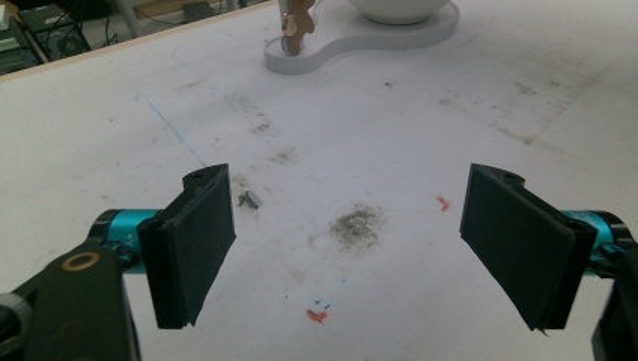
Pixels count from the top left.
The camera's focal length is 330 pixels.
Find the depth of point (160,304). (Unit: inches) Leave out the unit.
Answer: 2.8
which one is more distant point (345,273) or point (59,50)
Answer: point (59,50)
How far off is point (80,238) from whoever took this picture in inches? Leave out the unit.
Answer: 7.2
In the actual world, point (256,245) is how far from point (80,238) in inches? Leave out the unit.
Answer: 4.0
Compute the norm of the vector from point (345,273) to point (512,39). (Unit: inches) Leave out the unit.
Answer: 13.3
